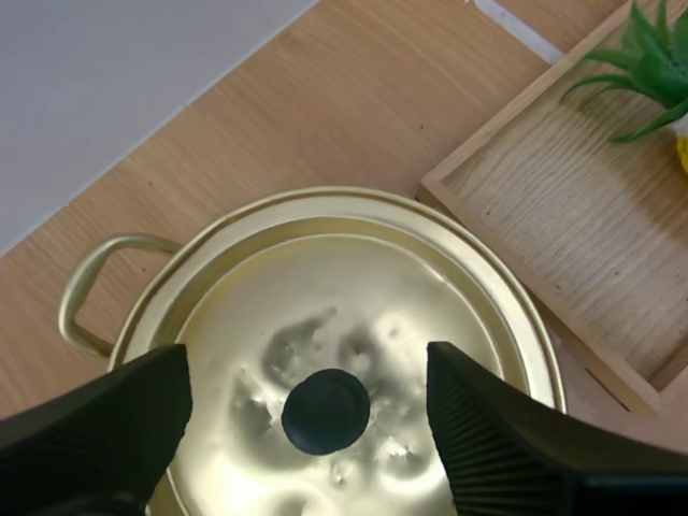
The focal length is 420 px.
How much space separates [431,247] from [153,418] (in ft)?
0.372

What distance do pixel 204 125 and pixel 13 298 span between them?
15.6 centimetres

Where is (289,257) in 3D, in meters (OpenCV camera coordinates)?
(-0.024, 0.002, 0.173)

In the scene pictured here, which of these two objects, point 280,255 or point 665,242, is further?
point 665,242

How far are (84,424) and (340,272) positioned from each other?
0.109m

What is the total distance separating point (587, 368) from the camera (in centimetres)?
21.8

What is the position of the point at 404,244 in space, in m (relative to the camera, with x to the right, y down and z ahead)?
(0.023, -0.003, 0.171)

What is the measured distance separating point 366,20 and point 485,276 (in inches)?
8.10

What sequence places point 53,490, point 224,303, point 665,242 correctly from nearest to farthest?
point 53,490
point 224,303
point 665,242

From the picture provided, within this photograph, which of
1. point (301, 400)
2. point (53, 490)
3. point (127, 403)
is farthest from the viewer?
point (301, 400)

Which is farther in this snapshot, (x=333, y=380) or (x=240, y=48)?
(x=240, y=48)

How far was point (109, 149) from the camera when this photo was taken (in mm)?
264

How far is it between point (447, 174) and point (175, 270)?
0.145 meters

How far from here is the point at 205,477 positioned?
155 mm

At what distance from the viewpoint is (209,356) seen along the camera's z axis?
0.541 feet

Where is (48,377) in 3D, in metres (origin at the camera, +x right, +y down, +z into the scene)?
(-0.173, 0.072, 0.239)

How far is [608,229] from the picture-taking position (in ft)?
0.750

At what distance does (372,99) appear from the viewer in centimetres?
26.6

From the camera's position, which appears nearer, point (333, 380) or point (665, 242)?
point (333, 380)

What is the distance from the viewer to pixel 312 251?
0.173 m

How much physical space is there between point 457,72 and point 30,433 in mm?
274

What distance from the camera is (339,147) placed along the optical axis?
10.23 inches

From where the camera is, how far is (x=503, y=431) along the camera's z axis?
6.8 centimetres
